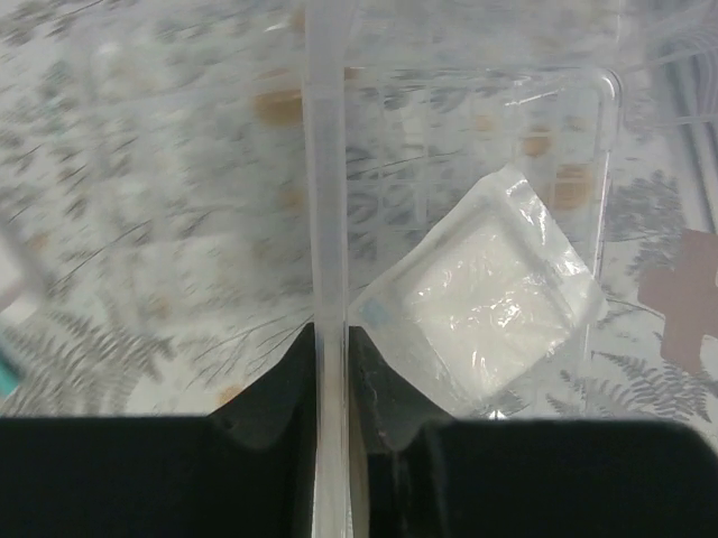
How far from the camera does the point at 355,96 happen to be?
1.069 ft

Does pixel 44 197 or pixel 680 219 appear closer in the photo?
pixel 44 197

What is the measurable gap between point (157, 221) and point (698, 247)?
1.224 feet

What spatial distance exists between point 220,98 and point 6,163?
15.3 centimetres

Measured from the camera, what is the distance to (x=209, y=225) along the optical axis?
0.327 metres

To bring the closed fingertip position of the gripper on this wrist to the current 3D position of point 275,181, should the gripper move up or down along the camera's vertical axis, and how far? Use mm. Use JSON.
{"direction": "up", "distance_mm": 80}

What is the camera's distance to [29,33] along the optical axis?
31.2 centimetres

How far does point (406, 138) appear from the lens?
329 millimetres

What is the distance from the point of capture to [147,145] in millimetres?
321

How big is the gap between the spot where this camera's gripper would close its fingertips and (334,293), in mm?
184

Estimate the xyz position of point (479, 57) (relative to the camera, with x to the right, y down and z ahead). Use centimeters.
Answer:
(8.0, -14.1, 32.8)

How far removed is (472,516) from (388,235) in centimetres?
30.6

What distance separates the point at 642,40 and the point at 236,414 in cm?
37.2

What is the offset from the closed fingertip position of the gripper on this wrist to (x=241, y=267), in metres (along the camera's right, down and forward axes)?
(-0.073, -0.021, 0.181)

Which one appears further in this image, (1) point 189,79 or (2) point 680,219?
(2) point 680,219

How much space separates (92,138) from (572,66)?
0.327m

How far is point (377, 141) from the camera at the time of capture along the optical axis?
32.9 cm

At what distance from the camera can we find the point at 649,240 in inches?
13.47

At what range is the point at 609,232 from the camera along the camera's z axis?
13.40 inches

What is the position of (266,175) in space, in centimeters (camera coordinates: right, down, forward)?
(-6.3, -6.3, 32.6)

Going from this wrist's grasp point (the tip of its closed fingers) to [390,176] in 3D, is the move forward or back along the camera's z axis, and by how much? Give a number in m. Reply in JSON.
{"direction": "forward", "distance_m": 0.182}

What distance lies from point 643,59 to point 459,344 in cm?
23.1

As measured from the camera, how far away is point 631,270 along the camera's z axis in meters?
0.343

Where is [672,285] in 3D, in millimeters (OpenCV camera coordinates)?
(218, 11, 345)

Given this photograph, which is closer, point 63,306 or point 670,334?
point 63,306
